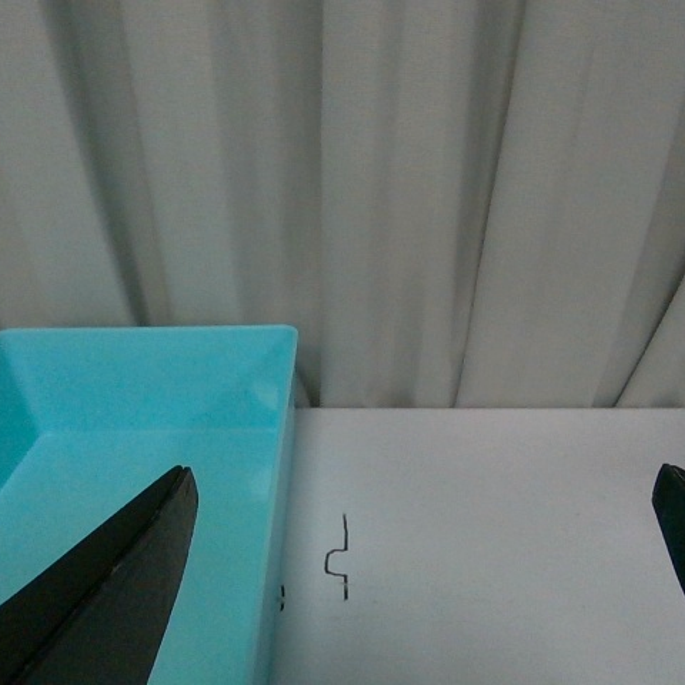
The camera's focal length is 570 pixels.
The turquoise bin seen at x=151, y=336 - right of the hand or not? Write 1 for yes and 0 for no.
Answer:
0
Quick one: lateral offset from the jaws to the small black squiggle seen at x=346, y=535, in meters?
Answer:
0.022 meters to the left.
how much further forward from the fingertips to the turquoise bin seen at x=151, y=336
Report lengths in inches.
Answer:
About 12.6 inches.
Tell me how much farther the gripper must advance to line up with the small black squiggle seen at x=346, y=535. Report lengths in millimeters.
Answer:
About 211 millimeters.
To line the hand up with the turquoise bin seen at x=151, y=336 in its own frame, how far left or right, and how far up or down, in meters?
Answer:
0.177 meters to the left, then 0.146 meters down.
